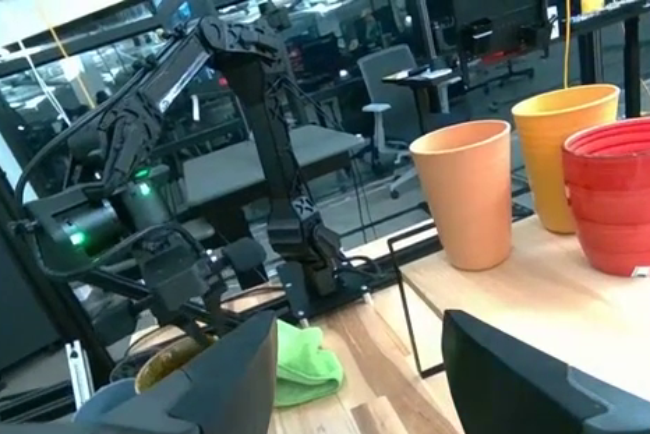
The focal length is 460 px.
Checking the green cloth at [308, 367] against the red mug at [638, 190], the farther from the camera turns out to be the green cloth.
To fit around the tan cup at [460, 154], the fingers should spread 7 cm.
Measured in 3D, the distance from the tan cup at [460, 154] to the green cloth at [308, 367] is 34 cm.
